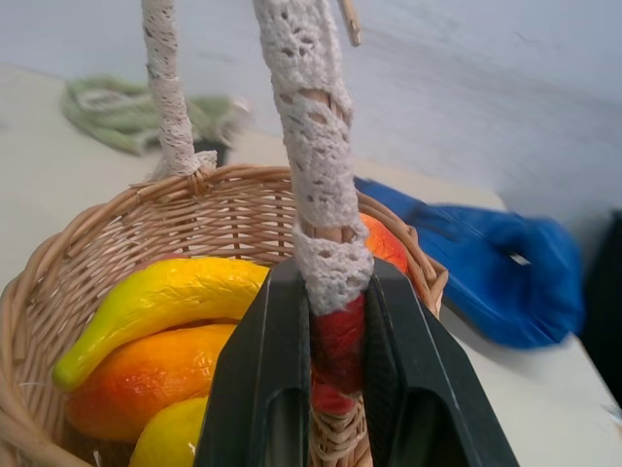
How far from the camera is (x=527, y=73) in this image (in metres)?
0.580

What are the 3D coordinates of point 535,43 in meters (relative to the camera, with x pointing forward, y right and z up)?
(0.557, 0.342, 0.275)

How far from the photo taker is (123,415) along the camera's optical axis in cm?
16.6

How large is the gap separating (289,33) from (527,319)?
351 millimetres

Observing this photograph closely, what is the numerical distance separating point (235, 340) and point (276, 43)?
5.2cm

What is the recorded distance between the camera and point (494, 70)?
583 mm

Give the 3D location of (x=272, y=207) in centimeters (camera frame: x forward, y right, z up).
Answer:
(28.1, -2.3, 1.7)

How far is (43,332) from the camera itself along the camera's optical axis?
0.178 metres

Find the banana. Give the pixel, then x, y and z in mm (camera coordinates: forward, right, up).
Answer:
(159,297), at (184, -69, -32)

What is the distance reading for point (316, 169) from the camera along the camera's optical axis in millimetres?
69

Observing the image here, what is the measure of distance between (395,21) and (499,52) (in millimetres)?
164

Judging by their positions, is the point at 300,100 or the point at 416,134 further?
the point at 416,134

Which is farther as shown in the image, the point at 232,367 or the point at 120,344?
the point at 120,344

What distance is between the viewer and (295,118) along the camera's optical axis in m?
0.068

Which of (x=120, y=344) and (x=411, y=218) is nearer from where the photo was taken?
(x=120, y=344)

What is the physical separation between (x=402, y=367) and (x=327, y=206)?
30mm

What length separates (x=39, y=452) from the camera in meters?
0.116

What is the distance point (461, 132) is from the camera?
63.8cm
